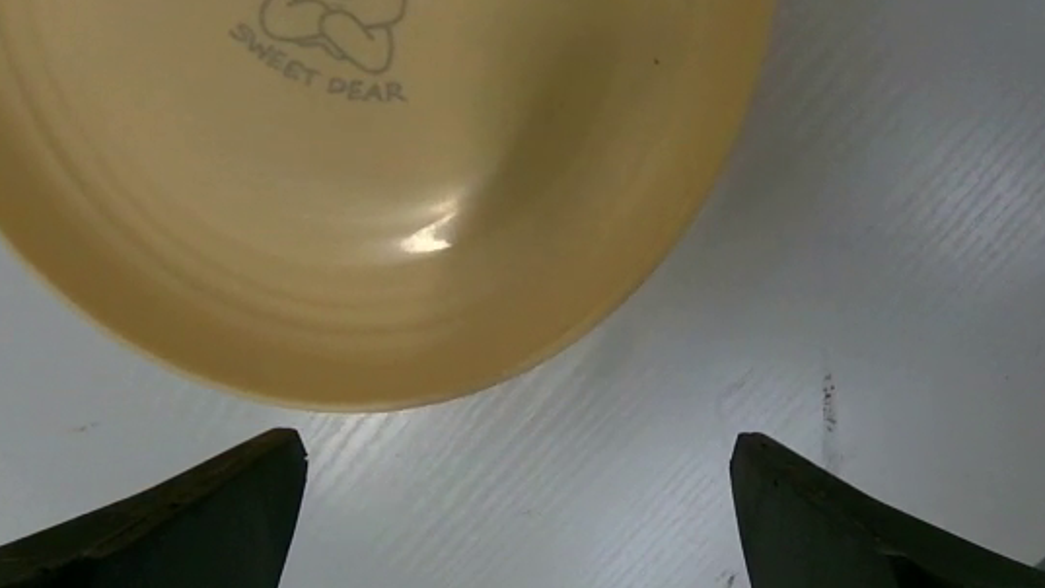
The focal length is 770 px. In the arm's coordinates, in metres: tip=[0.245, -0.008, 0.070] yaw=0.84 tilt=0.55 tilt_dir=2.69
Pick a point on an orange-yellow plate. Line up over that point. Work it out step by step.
Orange-yellow plate: at (347, 148)
Going straight down, the gripper lands at: (562, 351)
Error right in the picture ≈ -0.055 m
Error up in the picture ≈ 0.052 m
Picture right, in the arm's axes = (cos(yaw), sin(yaw)) = (cos(0.84), sin(0.84)) = (0.667, 0.745)
Picture up, in the arm's axes = (-sin(yaw), cos(yaw)) = (-0.745, 0.667)
Move = error right * picture right + error up * picture up = -0.055 * (0.667, 0.745) + 0.052 * (-0.745, 0.667) = (-0.075, -0.006) m
Goal = tip + move = (0.245, -0.008) + (-0.075, -0.006) = (0.170, -0.014) m
Length of the move = sqrt((-0.075)^2 + (-0.006)^2) = 0.075 m
Lined up before moving (within 0.02 m)? 0.075 >= 0.02, so no
